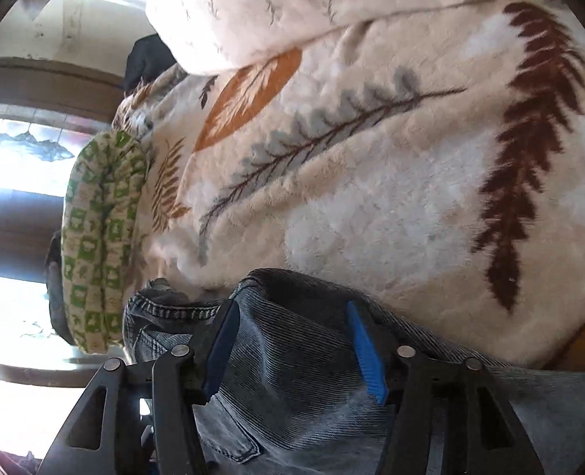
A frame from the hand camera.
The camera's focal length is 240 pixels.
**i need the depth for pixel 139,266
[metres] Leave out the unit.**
0.357

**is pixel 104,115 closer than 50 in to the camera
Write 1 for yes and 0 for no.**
1

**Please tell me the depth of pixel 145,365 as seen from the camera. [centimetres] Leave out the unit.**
6.9

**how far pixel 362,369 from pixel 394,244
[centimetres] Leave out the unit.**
5.9

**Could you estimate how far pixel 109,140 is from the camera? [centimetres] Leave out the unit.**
34.1

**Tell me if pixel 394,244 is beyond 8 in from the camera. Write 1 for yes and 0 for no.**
0

